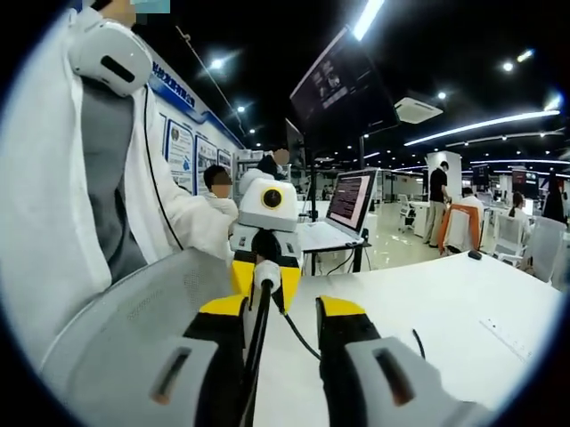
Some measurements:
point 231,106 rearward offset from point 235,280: 2.96 m
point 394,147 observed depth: 4.61 m
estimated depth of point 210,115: 2.67 m
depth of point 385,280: 0.58 m
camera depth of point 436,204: 2.57 m
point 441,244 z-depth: 1.98 m
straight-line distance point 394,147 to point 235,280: 5.86 m
